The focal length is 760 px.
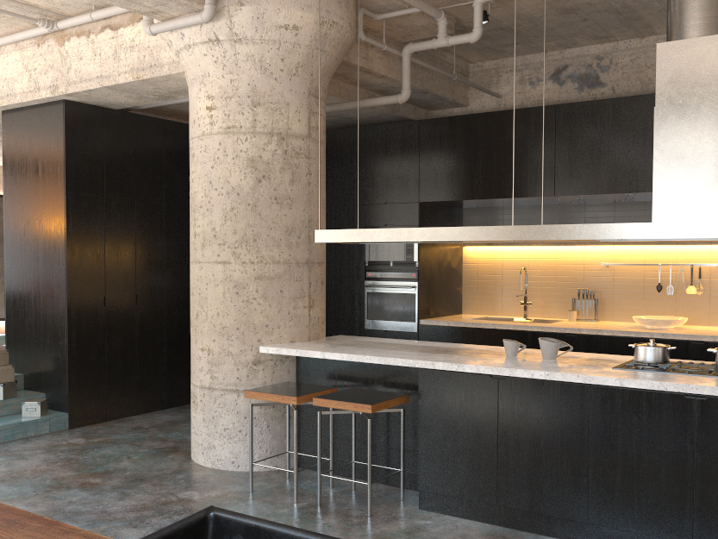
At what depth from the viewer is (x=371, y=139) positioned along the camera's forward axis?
27.1 ft

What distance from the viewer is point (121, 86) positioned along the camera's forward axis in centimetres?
649

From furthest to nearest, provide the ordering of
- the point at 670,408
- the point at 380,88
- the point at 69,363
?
the point at 380,88 > the point at 69,363 > the point at 670,408

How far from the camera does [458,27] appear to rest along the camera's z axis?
24.1ft

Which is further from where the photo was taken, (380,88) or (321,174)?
(380,88)

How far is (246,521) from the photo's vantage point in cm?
249

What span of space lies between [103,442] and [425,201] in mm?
3856

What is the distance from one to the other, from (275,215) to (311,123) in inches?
30.6

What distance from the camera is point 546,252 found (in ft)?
26.9

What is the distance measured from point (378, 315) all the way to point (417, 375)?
307 cm

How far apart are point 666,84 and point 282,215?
2.77 metres

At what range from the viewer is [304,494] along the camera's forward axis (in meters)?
5.11

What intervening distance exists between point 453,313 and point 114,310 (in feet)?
11.9

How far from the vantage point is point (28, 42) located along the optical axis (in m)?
7.07

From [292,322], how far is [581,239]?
2305mm

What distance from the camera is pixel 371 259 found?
27.2 ft

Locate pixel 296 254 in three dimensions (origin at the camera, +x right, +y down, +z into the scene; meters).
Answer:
(-0.47, -0.11, 5.76)

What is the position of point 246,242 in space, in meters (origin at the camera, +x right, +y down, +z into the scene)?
(-0.83, -0.20, 5.64)

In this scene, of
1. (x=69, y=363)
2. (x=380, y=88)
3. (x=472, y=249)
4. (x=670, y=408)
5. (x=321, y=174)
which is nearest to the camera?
(x=670, y=408)

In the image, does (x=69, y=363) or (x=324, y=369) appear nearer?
(x=324, y=369)

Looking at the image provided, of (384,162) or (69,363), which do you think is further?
(384,162)

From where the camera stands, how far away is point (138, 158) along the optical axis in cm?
770

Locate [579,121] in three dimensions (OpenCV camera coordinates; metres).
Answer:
(2.01, -1.35, 6.97)
